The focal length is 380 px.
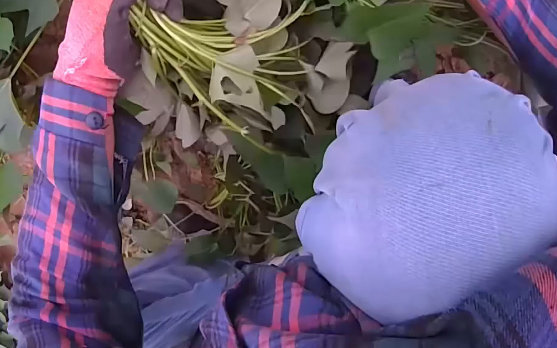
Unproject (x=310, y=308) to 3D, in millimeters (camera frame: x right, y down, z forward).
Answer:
(19, 69, 190)

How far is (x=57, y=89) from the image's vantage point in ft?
0.859

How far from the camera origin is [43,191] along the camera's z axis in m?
0.268

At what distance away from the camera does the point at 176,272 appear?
56.3 centimetres

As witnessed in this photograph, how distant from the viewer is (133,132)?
14.62 inches

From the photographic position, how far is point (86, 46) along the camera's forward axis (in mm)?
249

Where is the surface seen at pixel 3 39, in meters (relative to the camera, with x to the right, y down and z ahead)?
(-0.254, -0.124, 0.276)

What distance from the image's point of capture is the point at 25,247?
0.854ft

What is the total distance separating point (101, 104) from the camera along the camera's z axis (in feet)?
0.923

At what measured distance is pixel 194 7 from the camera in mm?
375

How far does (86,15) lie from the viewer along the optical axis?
0.239 meters
